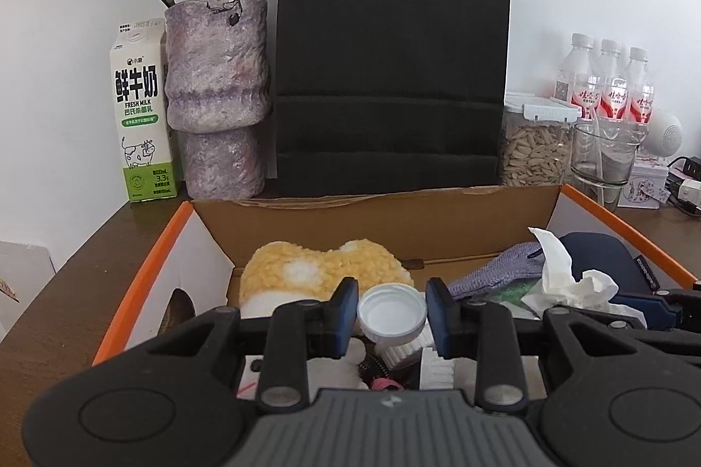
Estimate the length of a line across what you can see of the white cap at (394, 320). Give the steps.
Real size ≈ 2.4 cm
Edges: (382, 284), (403, 344)
Size in the image = √((403 - 382)² + (344 - 284)²) = 64 px
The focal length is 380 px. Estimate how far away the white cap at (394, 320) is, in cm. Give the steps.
Distance = focal length · real size / size in the image = 380 · 2.4 / 64 = 14.2 cm
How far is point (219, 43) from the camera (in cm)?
34.5
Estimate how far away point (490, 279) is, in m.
0.198
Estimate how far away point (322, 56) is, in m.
0.375
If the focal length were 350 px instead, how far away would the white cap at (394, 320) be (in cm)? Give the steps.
Distance = focal length · real size / size in the image = 350 · 2.4 / 64 = 13.1 cm
